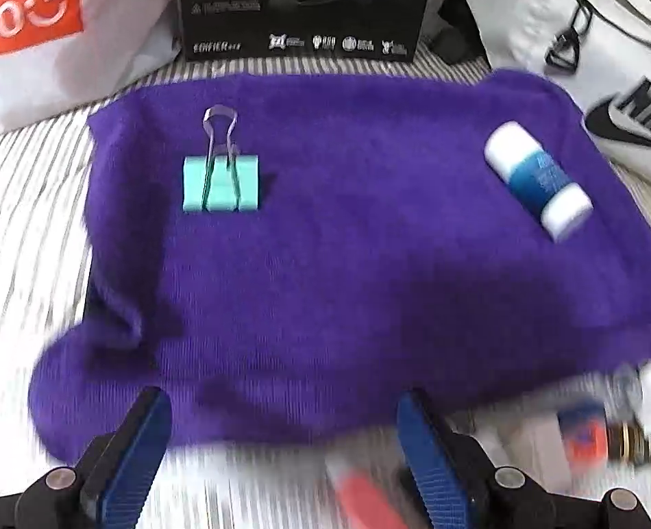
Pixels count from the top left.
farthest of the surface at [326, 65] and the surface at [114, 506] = The surface at [326, 65]
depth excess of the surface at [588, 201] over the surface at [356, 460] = 60 mm
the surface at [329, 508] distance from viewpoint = 152 mm
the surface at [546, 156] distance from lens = 239 mm
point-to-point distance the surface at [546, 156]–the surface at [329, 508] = 237 mm
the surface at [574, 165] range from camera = 281 mm
